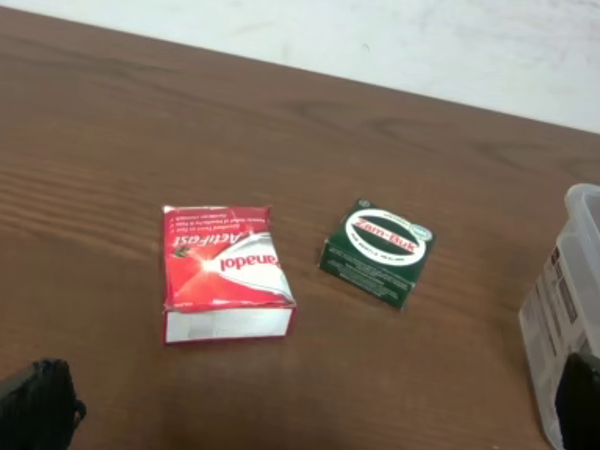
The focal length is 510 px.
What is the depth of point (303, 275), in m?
0.338
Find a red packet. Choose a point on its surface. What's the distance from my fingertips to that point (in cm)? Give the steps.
Where the fingertips would meet: at (299, 382), depth: about 9.5 cm
Red packet: at (229, 300), depth: about 26.7 cm
Forward = object depth - fingertip depth = 26.7 - 9.5 = 17.2 cm
Right of the fingertips: about -3.8 cm
Down from the fingertips: about 1.8 cm
Distance = sqrt(forward^2 + right^2 + down^2) = sqrt(17.2^2 + (-3.8)^2 + 1.8^2) = 17.7 cm
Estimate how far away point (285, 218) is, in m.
0.381
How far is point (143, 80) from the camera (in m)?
0.509
